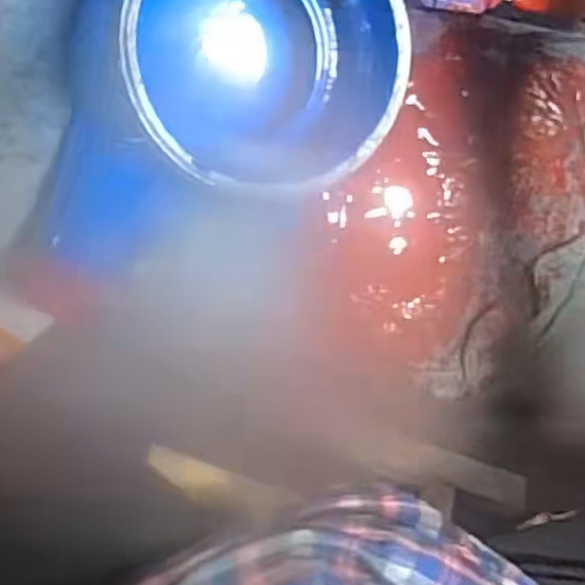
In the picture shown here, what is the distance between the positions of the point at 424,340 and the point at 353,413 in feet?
0.29

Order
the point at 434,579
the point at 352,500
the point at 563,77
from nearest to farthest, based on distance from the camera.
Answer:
the point at 434,579, the point at 352,500, the point at 563,77

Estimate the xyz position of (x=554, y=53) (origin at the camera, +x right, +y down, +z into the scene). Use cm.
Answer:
(23.8, -21.5, 64.8)

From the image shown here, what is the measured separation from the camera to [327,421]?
700mm

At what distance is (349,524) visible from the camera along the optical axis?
385 mm

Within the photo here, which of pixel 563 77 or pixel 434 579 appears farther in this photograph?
pixel 563 77

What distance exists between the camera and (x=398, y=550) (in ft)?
1.23

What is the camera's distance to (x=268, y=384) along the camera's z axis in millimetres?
692

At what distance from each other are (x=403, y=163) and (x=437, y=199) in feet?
0.15

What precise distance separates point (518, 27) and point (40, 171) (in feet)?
1.77

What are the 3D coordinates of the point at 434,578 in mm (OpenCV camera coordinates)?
(67, 127, 368)

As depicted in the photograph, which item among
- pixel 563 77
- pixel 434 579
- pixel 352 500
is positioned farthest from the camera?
pixel 563 77

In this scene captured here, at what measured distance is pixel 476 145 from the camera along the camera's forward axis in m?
0.67

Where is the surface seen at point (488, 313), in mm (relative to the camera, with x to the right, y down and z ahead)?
(179, 18, 694)

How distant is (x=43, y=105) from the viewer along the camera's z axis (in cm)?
22.6

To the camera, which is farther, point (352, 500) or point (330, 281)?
point (330, 281)

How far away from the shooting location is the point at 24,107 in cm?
22.5

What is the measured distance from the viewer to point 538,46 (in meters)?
0.65

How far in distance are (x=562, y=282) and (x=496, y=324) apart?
77 millimetres

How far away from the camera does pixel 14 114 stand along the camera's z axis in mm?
226

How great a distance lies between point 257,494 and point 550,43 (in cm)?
44.7

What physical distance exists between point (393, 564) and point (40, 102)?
25.8 centimetres
